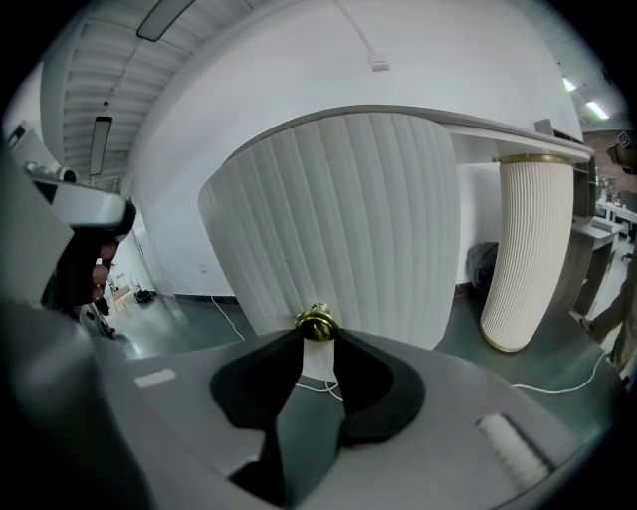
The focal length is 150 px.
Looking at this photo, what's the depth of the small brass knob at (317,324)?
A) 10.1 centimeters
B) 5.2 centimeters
A) 10.1 centimeters
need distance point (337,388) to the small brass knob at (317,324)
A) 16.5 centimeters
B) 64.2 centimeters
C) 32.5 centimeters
B) 64.2 centimeters
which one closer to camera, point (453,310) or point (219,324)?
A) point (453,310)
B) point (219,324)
A) point (453,310)
